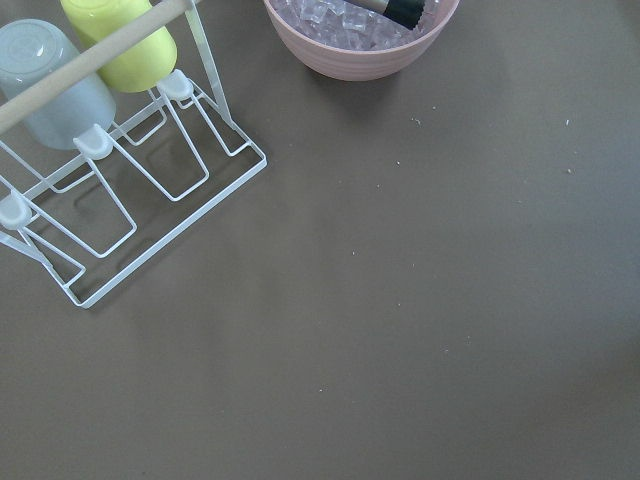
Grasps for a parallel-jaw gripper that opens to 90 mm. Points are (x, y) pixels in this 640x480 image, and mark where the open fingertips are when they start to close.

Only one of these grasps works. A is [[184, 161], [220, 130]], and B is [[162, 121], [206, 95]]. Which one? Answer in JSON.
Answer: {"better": "B", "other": "misses"}

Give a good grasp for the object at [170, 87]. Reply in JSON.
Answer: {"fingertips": [[160, 123], [208, 93]]}

